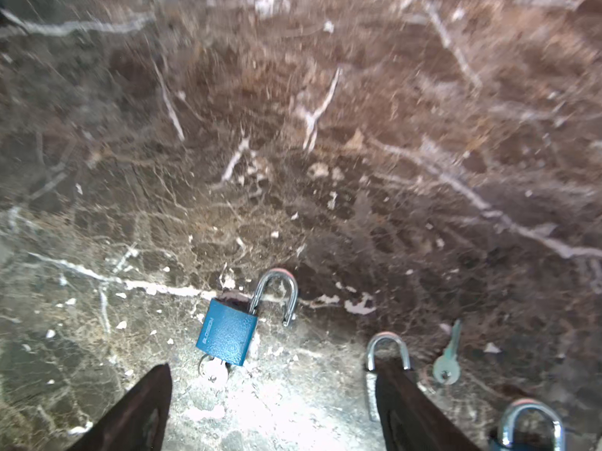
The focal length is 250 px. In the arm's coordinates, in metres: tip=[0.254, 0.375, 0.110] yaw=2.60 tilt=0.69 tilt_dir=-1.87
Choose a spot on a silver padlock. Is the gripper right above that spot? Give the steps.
Silver padlock: pixel (385, 335)
Where the gripper would land: (293, 334)
Offset right in the picture ≈ 0.062 m
Offset up in the picture ≈ 0.001 m
Picture right, in the arm's axes = (cos(yaw), sin(yaw)) = (cos(2.60), sin(2.60)) = (-0.857, 0.516)
Picture up, in the arm's axes = (-sin(yaw), cos(yaw)) = (-0.516, -0.857)
Move = offset right · picture right + offset up · picture up = 0.062 · (-0.857, 0.516) + 0.001 · (-0.516, -0.857) = (-0.054, 0.031) m
Goal = tip + move = (0.254, 0.375) + (-0.054, 0.031) = (0.200, 0.406) m
Length of the move = √((-0.054)² + 0.031²) = 0.062 m
Lined up (within 0.02 m)? 0.062 ≥ 0.02, so no
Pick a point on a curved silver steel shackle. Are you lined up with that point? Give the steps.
Curved silver steel shackle: pixel (521, 404)
Where the gripper would land: (293, 334)
Offset right in the picture ≈ 0.137 m
Offset up in the picture ≈ -0.033 m
Picture right, in the arm's axes = (cos(yaw), sin(yaw)) = (cos(2.60), sin(2.60)) = (-0.857, 0.516)
Picture up, in the arm's axes = (-sin(yaw), cos(yaw)) = (-0.516, -0.857)
Move = offset right · picture right + offset up · picture up = 0.137 · (-0.857, 0.516) + (-0.033) · (-0.516, -0.857) = (-0.100, 0.099) m
Goal = tip + move = (0.254, 0.375) + (-0.100, 0.099) = (0.154, 0.474) m
Length of the move = √((-0.100)² + 0.099²) = 0.141 m
Lined up (within 0.02 m)? 0.141 ≥ 0.02, so no
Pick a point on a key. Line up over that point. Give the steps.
Key: pixel (446, 368)
Where the gripper would land: (293, 334)
Offset right in the picture ≈ 0.101 m
Offset up in the picture ≈ -0.018 m
Picture right, in the arm's axes = (cos(yaw), sin(yaw)) = (cos(2.60), sin(2.60)) = (-0.857, 0.516)
Picture up, in the arm's axes = (-sin(yaw), cos(yaw)) = (-0.516, -0.857)
Move = offset right · picture right + offset up · picture up = 0.101 · (-0.857, 0.516) + (-0.018) · (-0.516, -0.857) = (-0.077, 0.068) m
Goal = tip + move = (0.254, 0.375) + (-0.077, 0.068) = (0.177, 0.443) m
Length of the move = √((-0.077)² + 0.068²) = 0.103 m
Lined up before the move (within 0.02 m)? 0.103 ≥ 0.02, so no
